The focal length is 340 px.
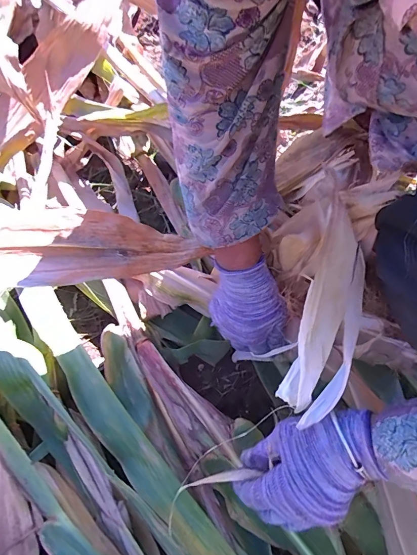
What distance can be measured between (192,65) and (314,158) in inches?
9.89

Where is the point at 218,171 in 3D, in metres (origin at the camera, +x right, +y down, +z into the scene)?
(0.009, -0.093, 0.296)

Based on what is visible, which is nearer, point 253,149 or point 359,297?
point 253,149

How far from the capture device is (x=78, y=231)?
334 millimetres

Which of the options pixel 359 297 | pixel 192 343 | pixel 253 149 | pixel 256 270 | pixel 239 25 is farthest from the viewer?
pixel 192 343

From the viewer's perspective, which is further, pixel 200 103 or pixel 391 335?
pixel 391 335

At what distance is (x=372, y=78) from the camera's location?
0.25 metres

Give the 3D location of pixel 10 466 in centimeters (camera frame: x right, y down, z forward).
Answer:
(-20.8, 20.0, 35.9)

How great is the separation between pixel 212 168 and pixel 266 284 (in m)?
0.14

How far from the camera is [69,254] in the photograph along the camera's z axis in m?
0.33

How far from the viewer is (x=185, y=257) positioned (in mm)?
414

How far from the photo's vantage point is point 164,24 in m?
0.23

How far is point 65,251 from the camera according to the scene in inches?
12.99

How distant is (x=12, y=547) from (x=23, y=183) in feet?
1.77

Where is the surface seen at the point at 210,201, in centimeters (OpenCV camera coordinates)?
(0.2, -7.1, 32.0)

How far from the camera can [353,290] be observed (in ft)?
1.07

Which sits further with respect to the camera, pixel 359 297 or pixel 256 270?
pixel 256 270

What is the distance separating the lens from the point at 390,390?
0.37 m

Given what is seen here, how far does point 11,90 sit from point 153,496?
1.917 ft

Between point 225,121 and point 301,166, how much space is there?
21.5 centimetres

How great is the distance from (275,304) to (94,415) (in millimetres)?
267

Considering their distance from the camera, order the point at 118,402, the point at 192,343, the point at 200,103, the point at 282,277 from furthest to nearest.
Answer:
the point at 192,343 → the point at 118,402 → the point at 282,277 → the point at 200,103

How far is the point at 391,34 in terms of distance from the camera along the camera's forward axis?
0.22 meters
